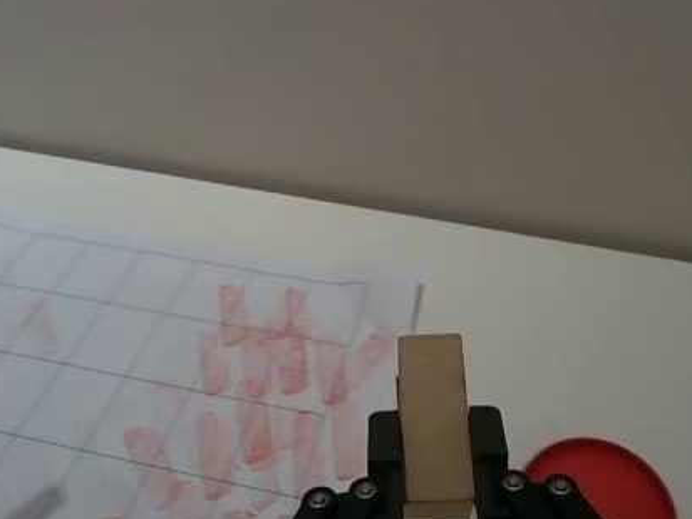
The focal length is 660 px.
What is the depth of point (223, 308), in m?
0.344
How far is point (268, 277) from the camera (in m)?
0.359
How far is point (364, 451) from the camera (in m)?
0.296
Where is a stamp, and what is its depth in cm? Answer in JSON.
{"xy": [431, 422], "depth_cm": 16.3}
